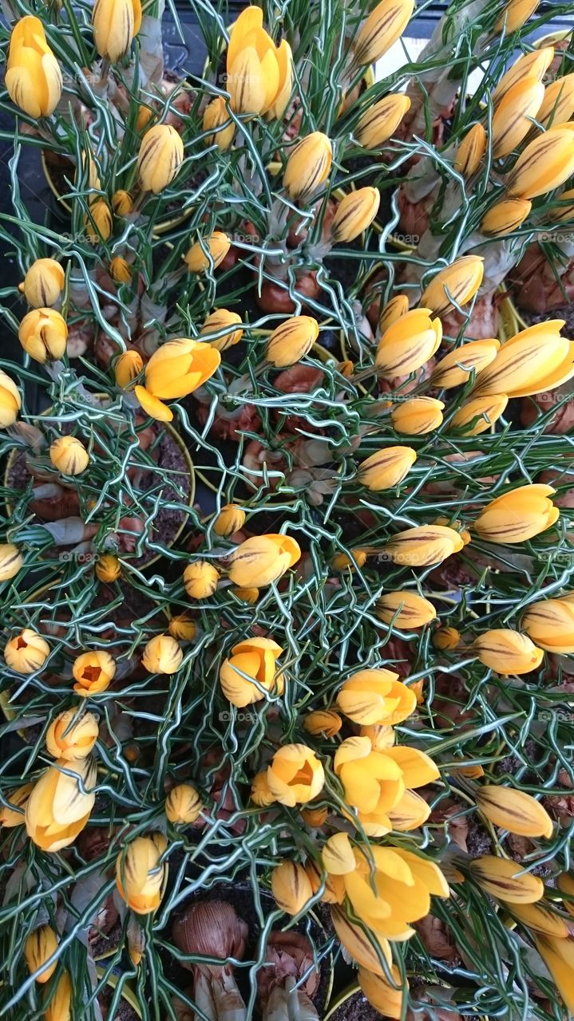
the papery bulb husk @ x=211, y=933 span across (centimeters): 2.9
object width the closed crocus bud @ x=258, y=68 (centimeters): 2.0
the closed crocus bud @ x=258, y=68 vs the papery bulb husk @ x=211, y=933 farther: papery bulb husk
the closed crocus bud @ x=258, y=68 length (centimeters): 3.4
